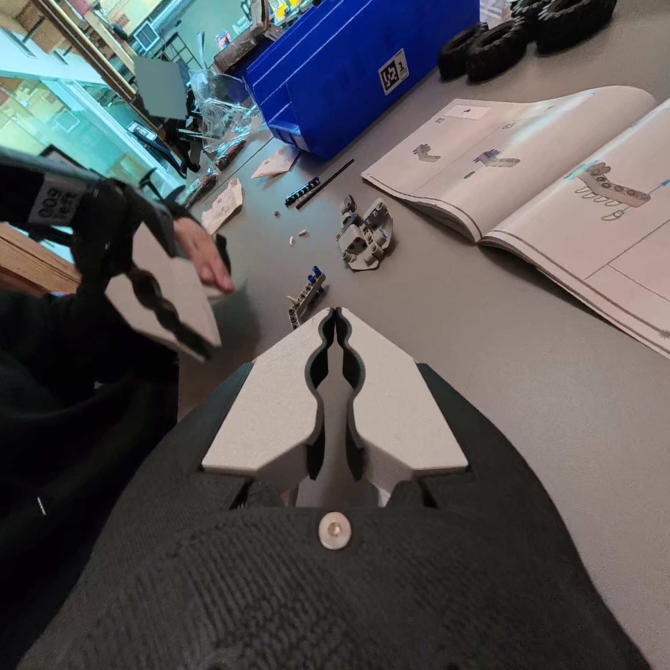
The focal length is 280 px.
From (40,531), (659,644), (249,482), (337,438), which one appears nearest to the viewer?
(249,482)

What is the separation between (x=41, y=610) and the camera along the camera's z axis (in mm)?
171

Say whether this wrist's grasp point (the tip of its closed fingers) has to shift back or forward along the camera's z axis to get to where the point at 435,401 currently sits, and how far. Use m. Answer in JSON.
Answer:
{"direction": "back", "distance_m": 0.072}

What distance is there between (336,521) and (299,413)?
3.0 centimetres

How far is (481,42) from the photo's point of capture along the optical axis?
11.72 inches

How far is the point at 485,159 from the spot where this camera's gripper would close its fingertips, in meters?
0.174

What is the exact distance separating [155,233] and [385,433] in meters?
0.204

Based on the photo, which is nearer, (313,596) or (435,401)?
(313,596)

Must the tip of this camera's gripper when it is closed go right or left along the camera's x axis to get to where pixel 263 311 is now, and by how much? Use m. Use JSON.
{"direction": "left", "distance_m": 0.073}

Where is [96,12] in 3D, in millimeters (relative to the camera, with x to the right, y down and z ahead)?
(-3356, -4551, 3961)

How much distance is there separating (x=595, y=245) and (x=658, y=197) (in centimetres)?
3.3

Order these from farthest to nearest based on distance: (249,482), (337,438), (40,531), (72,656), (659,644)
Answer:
(40,531) → (337,438) → (659,644) → (249,482) → (72,656)

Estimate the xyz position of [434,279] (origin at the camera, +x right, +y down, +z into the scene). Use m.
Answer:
(0.069, -0.038, 0.196)

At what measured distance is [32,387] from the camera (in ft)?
0.888

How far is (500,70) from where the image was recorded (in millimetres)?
288

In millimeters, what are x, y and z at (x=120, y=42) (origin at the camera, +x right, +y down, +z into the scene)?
(-3217, -4388, 4210)

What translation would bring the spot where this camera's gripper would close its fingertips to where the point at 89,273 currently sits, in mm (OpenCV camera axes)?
(-185, -32, 60)

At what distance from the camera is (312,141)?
1.239 feet

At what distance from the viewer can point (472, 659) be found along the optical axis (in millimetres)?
37

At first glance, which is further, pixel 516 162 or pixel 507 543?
pixel 516 162

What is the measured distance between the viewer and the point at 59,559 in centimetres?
19.1

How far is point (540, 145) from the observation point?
0.186 metres

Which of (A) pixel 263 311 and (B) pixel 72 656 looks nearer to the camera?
(B) pixel 72 656

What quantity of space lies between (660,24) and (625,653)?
0.385 meters

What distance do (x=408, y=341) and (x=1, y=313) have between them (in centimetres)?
42.4

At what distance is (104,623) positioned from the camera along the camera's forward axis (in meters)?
0.040

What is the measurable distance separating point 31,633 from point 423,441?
26.3cm
